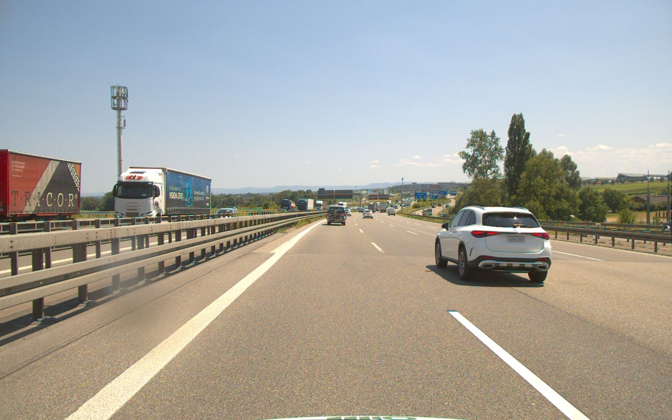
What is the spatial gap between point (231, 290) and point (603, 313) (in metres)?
6.38

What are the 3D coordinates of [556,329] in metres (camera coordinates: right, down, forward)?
(2.82, 1.53, 7.39)

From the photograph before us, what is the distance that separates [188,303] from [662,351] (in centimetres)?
661

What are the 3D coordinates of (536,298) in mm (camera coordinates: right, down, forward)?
(3516, 1570, 10194)

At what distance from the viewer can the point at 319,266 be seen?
49.1 feet

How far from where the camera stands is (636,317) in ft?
27.7

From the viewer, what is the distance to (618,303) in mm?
9742

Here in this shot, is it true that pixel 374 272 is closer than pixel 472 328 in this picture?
No

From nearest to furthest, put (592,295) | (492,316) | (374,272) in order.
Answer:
1. (492,316)
2. (592,295)
3. (374,272)

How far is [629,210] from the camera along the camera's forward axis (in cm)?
6641

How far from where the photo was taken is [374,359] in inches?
227

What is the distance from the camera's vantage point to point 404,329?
7.20 m

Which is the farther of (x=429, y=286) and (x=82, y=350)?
(x=429, y=286)

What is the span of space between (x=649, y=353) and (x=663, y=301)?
453cm

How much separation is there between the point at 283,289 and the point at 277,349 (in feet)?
14.4

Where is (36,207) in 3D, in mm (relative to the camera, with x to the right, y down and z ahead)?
(-16561, 14, 30676)

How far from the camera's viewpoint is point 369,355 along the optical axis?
5.86 m

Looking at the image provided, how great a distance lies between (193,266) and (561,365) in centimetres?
1072

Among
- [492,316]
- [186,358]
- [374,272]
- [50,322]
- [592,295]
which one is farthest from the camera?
[374,272]

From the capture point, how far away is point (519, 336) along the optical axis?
6980mm

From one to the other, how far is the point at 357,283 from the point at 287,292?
193cm

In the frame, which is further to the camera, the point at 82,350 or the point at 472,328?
the point at 472,328

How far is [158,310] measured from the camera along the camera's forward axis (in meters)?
8.29
